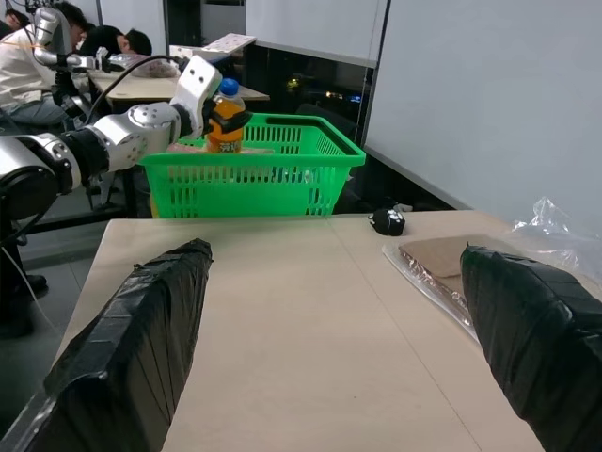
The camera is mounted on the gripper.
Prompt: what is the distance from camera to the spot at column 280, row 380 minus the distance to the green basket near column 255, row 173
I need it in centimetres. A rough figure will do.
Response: -27

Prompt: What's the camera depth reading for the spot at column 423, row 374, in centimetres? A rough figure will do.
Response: 38

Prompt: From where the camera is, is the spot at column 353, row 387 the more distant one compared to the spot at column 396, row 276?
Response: nope

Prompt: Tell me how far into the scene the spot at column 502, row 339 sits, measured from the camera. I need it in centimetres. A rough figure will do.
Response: 8

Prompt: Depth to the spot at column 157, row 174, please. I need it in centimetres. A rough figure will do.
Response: 59

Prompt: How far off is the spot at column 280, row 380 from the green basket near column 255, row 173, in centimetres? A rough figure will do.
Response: 36

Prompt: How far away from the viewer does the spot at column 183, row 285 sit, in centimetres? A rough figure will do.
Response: 8

